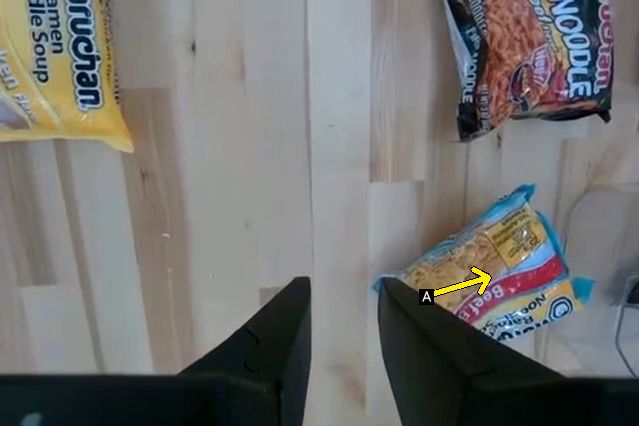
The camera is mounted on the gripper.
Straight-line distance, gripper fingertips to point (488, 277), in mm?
around 208 millimetres
